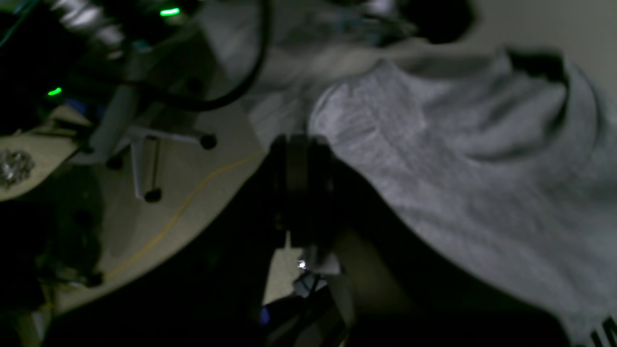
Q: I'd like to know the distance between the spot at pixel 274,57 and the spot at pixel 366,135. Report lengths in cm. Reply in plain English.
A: Around 15.3 centimetres, point to point.
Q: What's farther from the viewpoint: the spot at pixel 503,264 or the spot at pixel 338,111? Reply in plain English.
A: The spot at pixel 338,111 is further away.
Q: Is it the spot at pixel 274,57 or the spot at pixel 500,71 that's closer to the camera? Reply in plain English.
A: Looks like the spot at pixel 500,71.
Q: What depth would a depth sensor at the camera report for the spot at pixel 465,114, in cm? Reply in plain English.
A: I'd say 22.2 centimetres.
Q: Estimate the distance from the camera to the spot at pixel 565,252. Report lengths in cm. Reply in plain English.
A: Its depth is about 18.0 centimetres.
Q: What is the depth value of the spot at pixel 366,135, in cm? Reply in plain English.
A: Approximately 23.9 centimetres.
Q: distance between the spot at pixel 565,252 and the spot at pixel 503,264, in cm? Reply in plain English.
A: Around 4.0 centimetres.
